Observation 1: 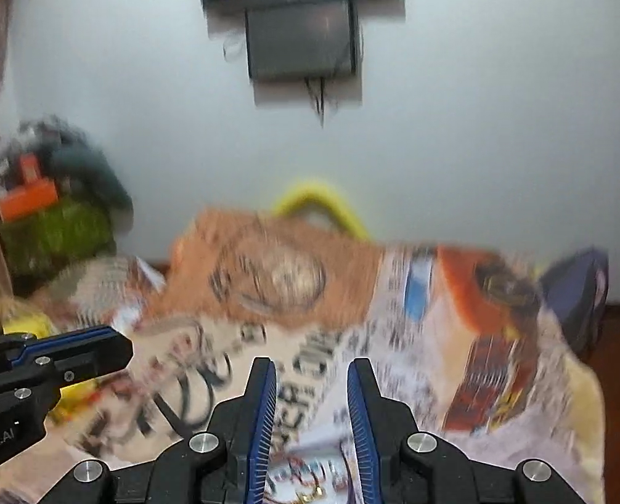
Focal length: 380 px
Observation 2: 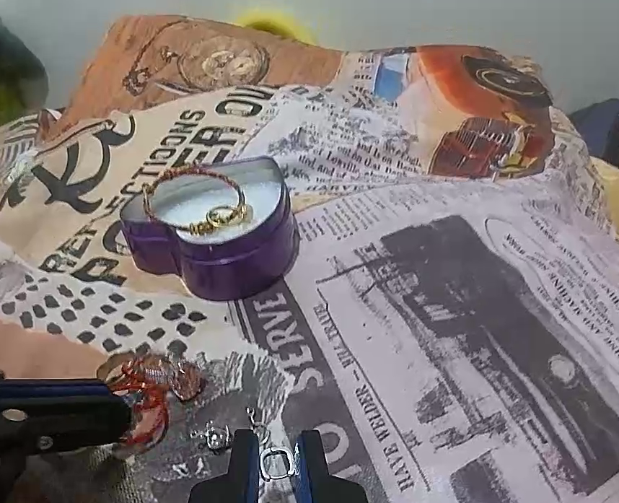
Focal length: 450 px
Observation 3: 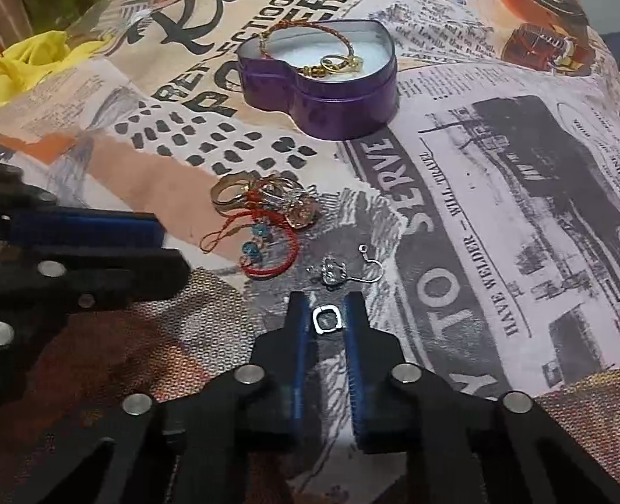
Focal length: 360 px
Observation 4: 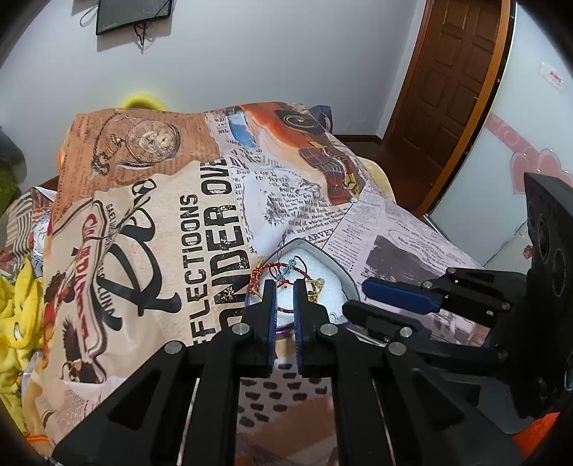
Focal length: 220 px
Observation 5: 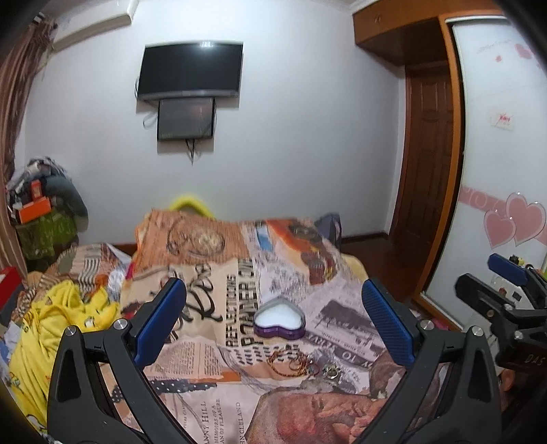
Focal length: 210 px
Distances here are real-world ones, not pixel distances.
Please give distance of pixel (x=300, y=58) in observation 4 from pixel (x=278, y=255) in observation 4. Roughly 146.1 cm
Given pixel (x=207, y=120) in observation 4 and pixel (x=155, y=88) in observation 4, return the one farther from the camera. Pixel (x=155, y=88) in observation 4
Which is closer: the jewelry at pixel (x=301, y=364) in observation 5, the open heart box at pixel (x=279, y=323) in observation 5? The jewelry
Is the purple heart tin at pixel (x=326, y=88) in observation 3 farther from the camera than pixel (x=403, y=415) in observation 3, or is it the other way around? The purple heart tin at pixel (x=326, y=88) in observation 3
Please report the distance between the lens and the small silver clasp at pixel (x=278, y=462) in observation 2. Roughly 14.0 cm
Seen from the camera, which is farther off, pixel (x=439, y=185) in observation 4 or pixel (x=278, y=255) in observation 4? Pixel (x=439, y=185) in observation 4
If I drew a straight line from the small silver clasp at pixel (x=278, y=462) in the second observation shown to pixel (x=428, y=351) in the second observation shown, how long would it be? Roughly 7.7 cm
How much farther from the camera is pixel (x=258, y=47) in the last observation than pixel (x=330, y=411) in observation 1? 82.4 cm
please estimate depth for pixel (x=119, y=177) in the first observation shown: Roughly 167.7 cm
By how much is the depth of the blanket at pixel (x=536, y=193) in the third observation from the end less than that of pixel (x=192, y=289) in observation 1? 54.8 cm
